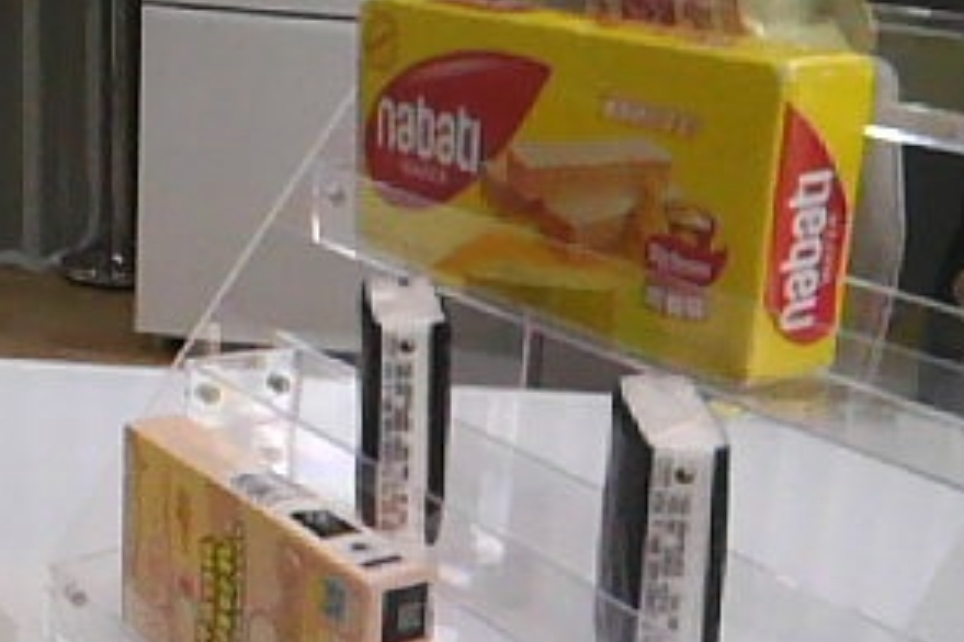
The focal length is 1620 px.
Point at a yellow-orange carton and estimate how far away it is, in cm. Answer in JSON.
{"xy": [636, 182], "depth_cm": 47.6}
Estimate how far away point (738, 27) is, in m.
0.497
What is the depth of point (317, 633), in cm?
48.4
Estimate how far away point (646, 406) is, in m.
0.419
